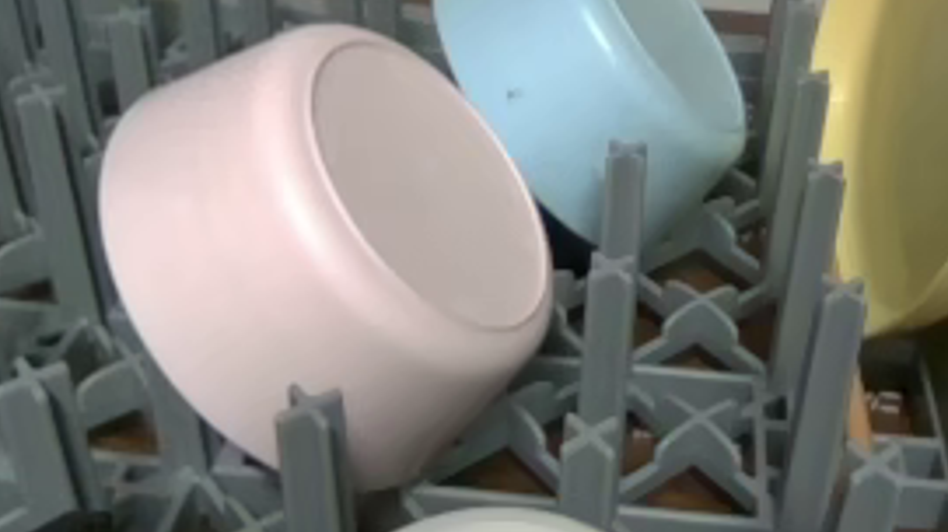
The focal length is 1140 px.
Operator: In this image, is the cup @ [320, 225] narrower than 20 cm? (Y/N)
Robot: Y
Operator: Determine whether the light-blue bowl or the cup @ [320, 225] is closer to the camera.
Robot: the cup
